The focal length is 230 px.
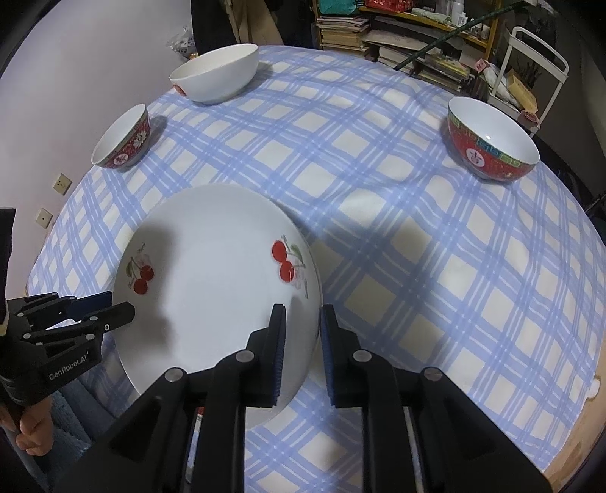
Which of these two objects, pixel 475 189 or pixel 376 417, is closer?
pixel 376 417

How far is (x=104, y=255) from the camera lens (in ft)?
0.707

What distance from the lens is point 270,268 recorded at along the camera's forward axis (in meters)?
0.162

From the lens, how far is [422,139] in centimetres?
20.2

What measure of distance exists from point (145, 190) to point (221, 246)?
0.156 metres

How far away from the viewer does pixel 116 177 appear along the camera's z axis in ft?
0.855

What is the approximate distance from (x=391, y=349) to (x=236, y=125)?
275mm

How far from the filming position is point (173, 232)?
18.0 cm

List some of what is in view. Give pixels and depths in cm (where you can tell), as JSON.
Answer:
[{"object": "large white bowl", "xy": [215, 72], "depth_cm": 21.1}, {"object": "white rack", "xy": [537, 64]}, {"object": "wall", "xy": [76, 57]}]

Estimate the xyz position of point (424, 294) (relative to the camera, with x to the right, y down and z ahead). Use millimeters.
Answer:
(91, 32, 157)

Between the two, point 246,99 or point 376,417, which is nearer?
point 376,417

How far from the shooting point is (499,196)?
16.8 centimetres

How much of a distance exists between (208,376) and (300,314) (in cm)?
6.6

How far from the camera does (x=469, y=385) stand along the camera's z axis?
12.4cm

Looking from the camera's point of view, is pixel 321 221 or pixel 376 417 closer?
pixel 376 417

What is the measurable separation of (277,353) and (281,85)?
326mm

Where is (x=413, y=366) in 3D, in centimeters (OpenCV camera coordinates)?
(8.0, 8.3, 14.1)

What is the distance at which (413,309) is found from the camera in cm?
15.4
